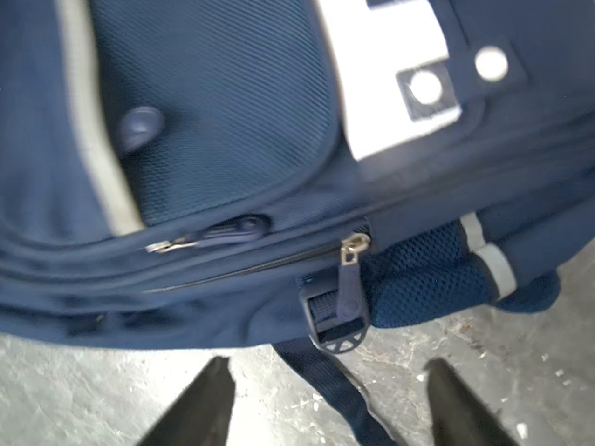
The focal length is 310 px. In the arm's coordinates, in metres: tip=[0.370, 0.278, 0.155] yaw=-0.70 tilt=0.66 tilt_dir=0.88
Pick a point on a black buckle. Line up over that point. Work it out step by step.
Black buckle: at (340, 328)
Where the gripper would land: (337, 327)
Offset right in the picture ≈ 0.001 m
Offset up in the picture ≈ -0.002 m
Picture right, in the arm's axes = (cos(yaw), sin(yaw)) = (cos(-0.70), sin(-0.70)) = (0.765, -0.644)
Picture up, in the arm's axes = (-sin(yaw), cos(yaw)) = (0.644, 0.765)
Move = offset right × picture right + offset up × picture up = 0.001 × (0.765, -0.644) + (-0.002) × (0.644, 0.765) = (-0.001, -0.002) m
New position = tip + move = (0.370, 0.278) + (-0.001, -0.002) = (0.369, 0.276) m
Length of the move = √((-0.001)² + (-0.002)²) = 0.002 m
Lined up before moving (within 0.02 m)? 0.002 < 0.02, so yes
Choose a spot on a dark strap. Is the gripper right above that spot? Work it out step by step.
Dark strap: at (338, 391)
Where the gripper would land: (337, 327)
Offset right in the picture ≈ 0.001 m
Offset up in the picture ≈ -0.055 m
Picture right, in the arm's axes = (cos(yaw), sin(yaw)) = (cos(-0.70), sin(-0.70)) = (0.765, -0.644)
Picture up, in the arm's axes = (-sin(yaw), cos(yaw)) = (0.644, 0.765)
Move = offset right × picture right + offset up × picture up = 0.001 × (0.765, -0.644) + (-0.055) × (0.644, 0.765) = (-0.035, -0.043) m
New position = tip + move = (0.370, 0.278) + (-0.035, -0.043) = (0.335, 0.235) m
Length of the move = √((-0.035)² + (-0.043)²) = 0.055 m
Lined up (within 0.02 m)? 0.055 ≥ 0.02, so no
